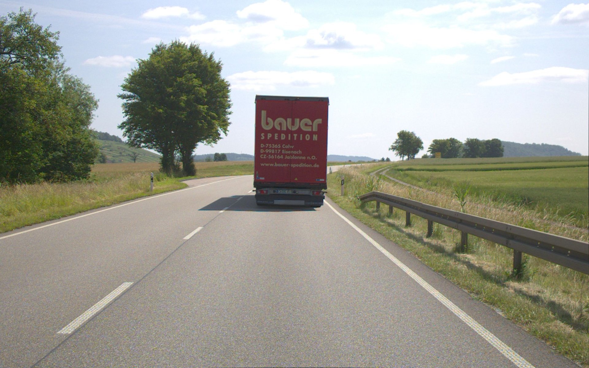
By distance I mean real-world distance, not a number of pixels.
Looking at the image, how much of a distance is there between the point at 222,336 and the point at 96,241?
11356 mm

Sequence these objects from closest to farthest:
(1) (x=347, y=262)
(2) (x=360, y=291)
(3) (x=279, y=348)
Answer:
(3) (x=279, y=348), (2) (x=360, y=291), (1) (x=347, y=262)

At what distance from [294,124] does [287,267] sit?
20.3 metres

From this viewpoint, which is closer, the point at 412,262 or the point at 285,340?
the point at 285,340

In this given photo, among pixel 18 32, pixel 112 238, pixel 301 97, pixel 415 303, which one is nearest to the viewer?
pixel 415 303

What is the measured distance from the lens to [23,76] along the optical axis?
44.6m

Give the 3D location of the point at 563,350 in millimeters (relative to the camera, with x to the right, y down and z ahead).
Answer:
(2280, 1427, 8854)

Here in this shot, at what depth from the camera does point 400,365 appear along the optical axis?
8173 millimetres

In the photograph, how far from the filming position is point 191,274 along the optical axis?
14.6 metres

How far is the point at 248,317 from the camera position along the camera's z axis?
1052 centimetres

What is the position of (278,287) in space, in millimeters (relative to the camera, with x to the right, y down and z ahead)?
(-172, 1325, 13075)

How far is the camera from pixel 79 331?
9.57 m

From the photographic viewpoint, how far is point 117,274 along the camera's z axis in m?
14.4

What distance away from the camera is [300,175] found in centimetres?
3583

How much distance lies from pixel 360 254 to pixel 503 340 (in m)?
8.89

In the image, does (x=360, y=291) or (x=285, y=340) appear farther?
(x=360, y=291)

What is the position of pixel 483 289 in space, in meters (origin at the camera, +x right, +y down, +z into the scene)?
(2.36, 1.34, 12.97)

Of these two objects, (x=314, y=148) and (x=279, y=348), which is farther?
(x=314, y=148)

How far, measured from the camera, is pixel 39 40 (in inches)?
1847

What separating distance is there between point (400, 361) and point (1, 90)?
39012 millimetres

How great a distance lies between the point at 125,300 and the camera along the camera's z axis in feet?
38.3

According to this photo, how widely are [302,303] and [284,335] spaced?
86.5 inches

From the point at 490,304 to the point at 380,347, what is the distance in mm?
3295
